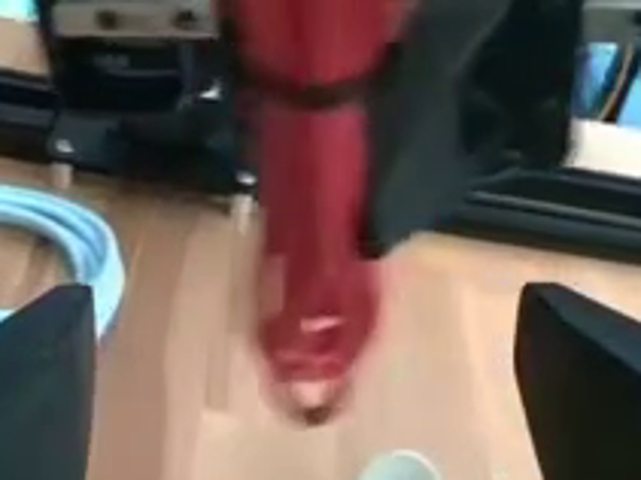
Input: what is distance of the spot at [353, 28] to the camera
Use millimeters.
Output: 125 millimeters
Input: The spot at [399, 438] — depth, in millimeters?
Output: 464 millimeters
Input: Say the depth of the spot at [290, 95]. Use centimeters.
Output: 13.0 centimeters
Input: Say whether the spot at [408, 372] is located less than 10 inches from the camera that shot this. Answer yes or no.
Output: No
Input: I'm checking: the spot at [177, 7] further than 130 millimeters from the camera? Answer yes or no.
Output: Yes
